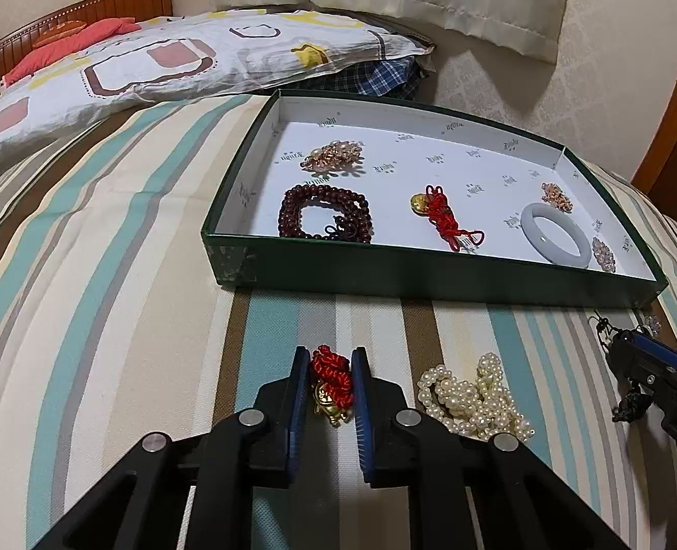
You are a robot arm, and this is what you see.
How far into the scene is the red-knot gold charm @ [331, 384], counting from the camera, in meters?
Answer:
About 0.116 m
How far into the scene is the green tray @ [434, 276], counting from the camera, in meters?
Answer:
About 0.142 m
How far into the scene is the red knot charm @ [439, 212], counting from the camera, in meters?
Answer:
About 0.195 m
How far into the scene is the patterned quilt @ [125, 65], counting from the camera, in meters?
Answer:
About 0.393 m
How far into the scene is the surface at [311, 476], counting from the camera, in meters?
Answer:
About 0.099 m
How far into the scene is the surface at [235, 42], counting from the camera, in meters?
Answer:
About 0.523 m
